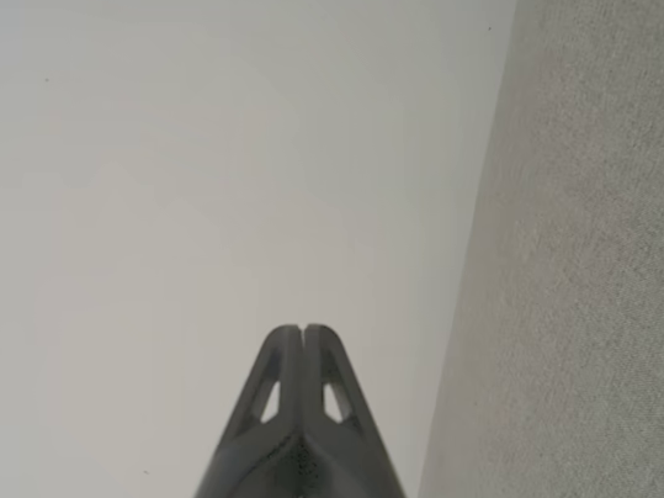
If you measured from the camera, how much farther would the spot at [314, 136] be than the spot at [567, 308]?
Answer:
11.2 in
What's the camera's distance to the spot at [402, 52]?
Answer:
21.0 in
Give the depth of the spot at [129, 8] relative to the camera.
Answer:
19.5 in
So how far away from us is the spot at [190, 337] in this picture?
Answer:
24.1 in
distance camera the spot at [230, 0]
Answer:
19.8 in
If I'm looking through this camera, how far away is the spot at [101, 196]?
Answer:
21.6 in
